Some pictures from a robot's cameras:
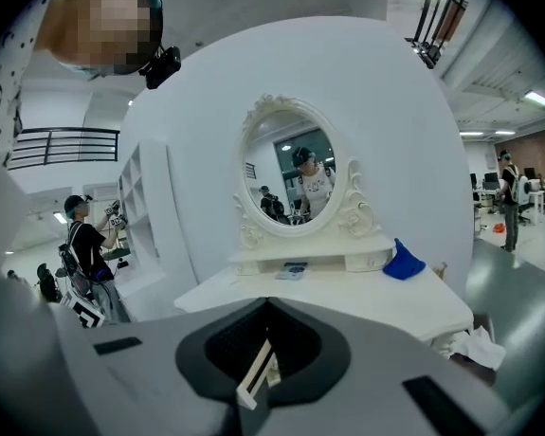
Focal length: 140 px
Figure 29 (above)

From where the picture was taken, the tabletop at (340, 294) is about 15.0 in away.
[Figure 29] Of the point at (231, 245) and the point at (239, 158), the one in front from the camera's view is the point at (239, 158).
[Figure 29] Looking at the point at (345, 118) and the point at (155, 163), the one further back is the point at (155, 163).
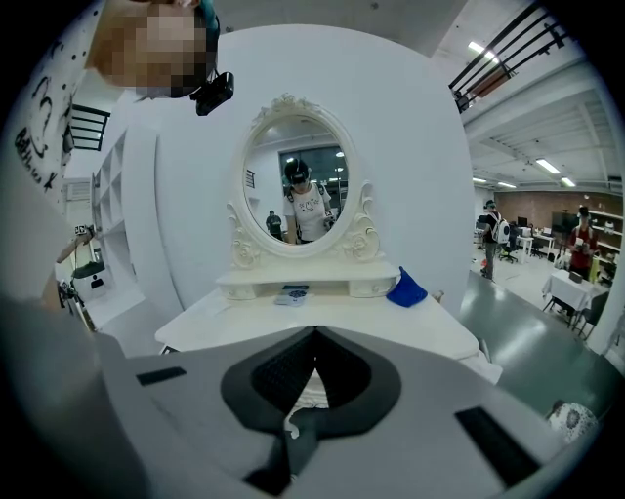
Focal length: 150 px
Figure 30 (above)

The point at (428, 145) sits 18.5 in from the camera.
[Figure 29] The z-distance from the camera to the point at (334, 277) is 19.0 in.
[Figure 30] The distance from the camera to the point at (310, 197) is 23.2 in.
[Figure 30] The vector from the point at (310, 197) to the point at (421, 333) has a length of 23.6 in.
